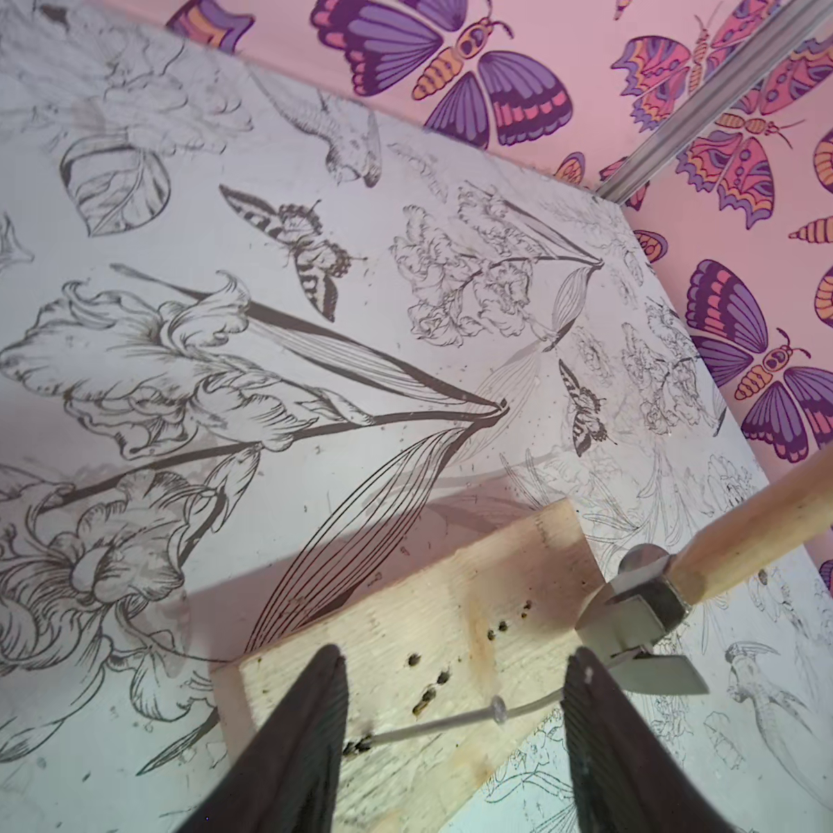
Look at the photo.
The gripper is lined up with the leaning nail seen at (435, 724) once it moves 0.4 in left and 3.8 in down.
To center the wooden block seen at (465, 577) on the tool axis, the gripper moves 0.1 in right and 3.1 in down.
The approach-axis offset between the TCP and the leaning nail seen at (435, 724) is 1.9 in.
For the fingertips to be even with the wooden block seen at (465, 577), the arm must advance 4.0 in.
